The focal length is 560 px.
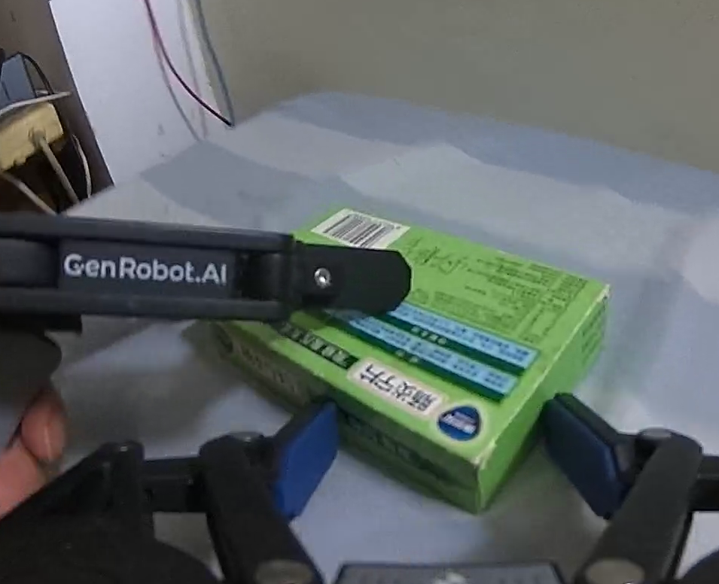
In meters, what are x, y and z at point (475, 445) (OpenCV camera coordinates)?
(0.023, 0.032, 0.111)

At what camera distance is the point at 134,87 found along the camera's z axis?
527mm

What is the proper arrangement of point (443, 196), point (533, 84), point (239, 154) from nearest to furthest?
point (443, 196)
point (533, 84)
point (239, 154)

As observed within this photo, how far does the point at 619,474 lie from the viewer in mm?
92

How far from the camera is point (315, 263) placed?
0.138m

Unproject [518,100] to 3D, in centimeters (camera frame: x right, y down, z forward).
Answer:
(9.3, -11.5, 31.2)

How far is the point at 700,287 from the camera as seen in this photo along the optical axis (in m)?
0.181

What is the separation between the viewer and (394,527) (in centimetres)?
13.9

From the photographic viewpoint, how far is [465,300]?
5.66 inches

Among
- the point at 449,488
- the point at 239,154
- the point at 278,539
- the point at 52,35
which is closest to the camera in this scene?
the point at 278,539

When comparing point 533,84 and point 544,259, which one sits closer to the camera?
point 544,259

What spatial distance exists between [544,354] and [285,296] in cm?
6.2

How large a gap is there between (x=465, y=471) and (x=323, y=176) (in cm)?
22.2

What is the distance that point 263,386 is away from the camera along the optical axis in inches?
7.46

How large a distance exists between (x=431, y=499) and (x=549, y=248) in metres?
0.120

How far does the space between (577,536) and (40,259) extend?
0.457ft

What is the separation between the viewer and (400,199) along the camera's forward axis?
0.885ft

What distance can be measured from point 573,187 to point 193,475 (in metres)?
0.223

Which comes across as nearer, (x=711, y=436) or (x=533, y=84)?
(x=711, y=436)

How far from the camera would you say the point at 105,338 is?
23.3cm

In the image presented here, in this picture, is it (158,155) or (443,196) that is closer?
(443,196)

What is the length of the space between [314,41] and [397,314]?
1.090 ft

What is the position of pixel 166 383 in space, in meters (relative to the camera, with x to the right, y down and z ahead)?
(-0.074, 0.034, 0.202)
